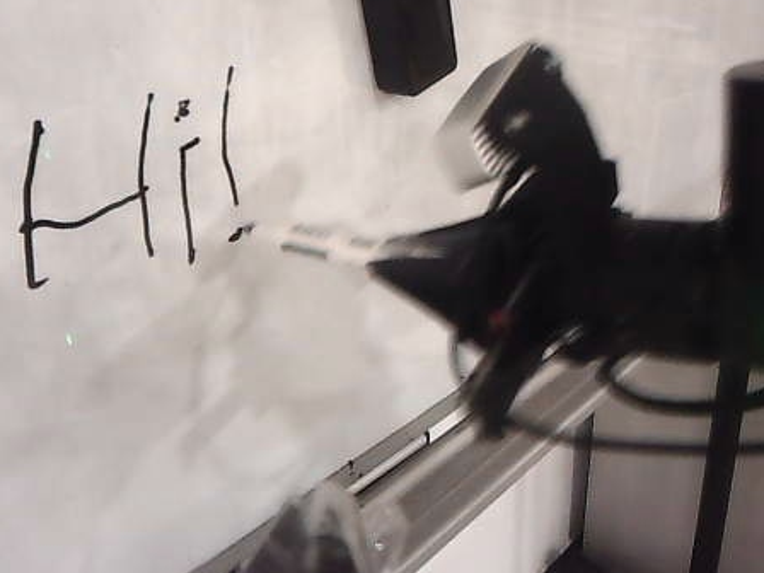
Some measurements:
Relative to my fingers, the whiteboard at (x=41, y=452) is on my left.
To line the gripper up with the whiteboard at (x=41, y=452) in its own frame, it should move 5.9 inches to the left and 7.5 inches down.
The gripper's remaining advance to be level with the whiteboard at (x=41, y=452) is 7.8 inches.
